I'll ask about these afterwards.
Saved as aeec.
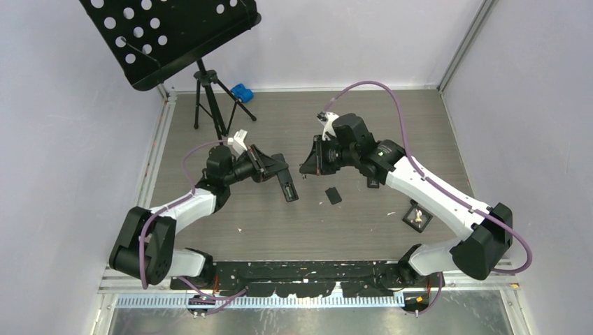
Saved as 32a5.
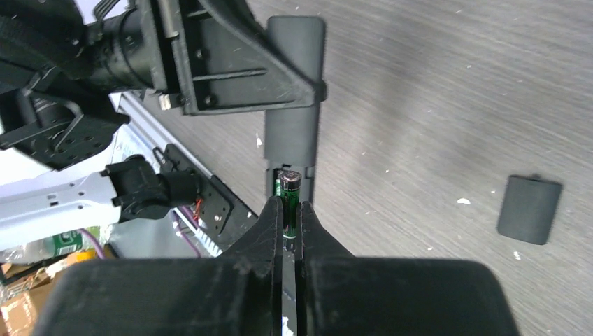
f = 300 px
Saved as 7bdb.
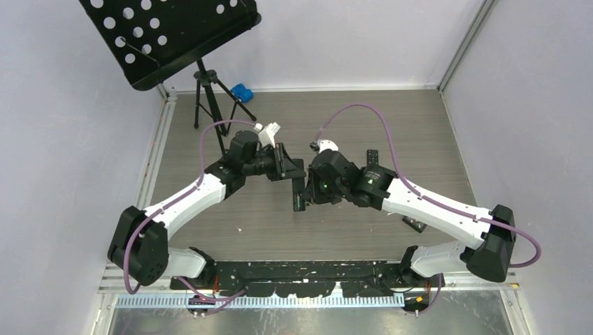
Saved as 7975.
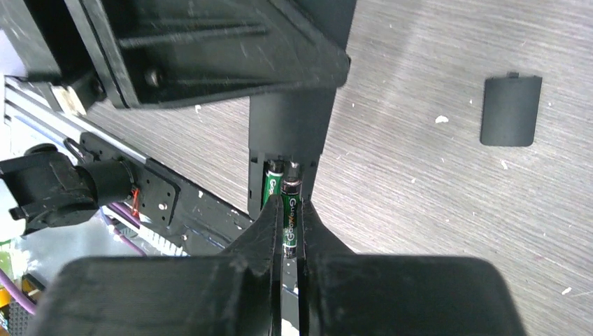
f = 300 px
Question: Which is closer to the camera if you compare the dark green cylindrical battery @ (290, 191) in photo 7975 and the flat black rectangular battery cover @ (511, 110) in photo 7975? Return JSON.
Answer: {"value": "dark green cylindrical battery"}

